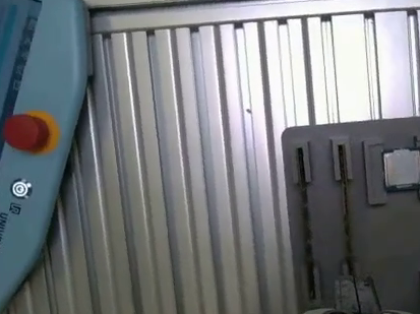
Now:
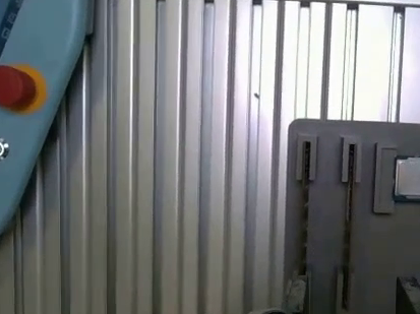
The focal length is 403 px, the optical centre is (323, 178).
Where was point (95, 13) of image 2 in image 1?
[92, 55]
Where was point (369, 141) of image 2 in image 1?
[356, 140]
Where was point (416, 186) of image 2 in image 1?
[405, 176]
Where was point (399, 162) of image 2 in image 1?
[386, 155]
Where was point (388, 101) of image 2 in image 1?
[370, 99]
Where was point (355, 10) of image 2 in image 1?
[329, 21]
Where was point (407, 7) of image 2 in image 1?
[376, 13]
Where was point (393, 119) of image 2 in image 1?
[376, 116]
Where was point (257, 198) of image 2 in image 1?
[261, 205]
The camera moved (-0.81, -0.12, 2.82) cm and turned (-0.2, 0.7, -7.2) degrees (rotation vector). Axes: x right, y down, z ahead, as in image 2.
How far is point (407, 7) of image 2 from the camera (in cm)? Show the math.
Same point in image 1: (376, 13)
Lens distortion: small
Without the rotation = (376, 13) rotated by (0.2, -0.7, 7.2) degrees = (391, 19)
Shift in x = 391 − 407 = -16 px
Pixels from centre = 391 − 323 = 68 px
Depth = (focal length × move right − pixels from centre × move ahead) ÷ shift = (403 × (-0.81) − 68 × 2.82) ÷ (-16) = (-326.43 − 191.76) ÷ (-16) = -518.19 ÷ (-16) = 32.4 cm
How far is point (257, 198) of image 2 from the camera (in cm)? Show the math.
Same point in image 1: (261, 205)
Lens distortion: small
Without the rotation = (261, 205) rotated by (0.2, -0.7, 7.2) degrees = (253, 195)
Shift in x = 253 − 257 = -4 px, too small to triangulate
Estimated depth ≈ 34.5 cm
